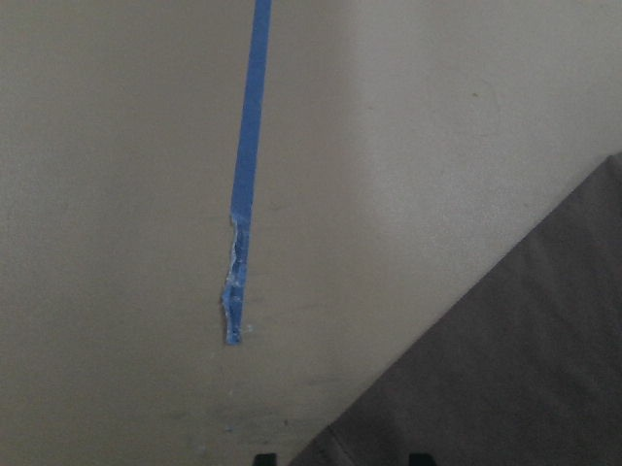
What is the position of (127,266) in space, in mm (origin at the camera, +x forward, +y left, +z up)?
(198, 81, -14)

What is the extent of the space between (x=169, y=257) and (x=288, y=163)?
0.240ft

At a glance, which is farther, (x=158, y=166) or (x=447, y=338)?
(x=158, y=166)

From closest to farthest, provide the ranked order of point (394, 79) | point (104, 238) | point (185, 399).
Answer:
point (185, 399) → point (104, 238) → point (394, 79)

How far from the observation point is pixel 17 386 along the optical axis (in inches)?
6.87

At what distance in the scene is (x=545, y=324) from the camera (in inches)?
7.61

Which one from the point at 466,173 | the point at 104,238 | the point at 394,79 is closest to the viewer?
the point at 104,238

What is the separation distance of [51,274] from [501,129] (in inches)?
9.06

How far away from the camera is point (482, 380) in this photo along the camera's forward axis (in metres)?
0.18

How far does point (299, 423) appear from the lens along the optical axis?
6.78 inches

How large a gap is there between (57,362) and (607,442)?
21.7cm

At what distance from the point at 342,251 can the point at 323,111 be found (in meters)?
0.08

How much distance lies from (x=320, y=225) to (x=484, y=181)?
0.284 ft

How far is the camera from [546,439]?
0.567ft

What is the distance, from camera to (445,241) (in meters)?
0.21

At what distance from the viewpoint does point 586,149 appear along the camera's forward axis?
238 millimetres

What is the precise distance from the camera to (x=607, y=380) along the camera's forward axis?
0.18 m

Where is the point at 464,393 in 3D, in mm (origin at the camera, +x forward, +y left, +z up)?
(179, -61, -63)

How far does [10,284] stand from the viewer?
0.19 metres

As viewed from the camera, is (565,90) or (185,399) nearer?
(185,399)

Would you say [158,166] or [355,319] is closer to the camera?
[355,319]

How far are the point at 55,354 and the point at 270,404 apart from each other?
0.09 meters

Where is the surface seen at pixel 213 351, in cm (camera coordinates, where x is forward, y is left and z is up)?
(18.3, 4.0, -4.7)
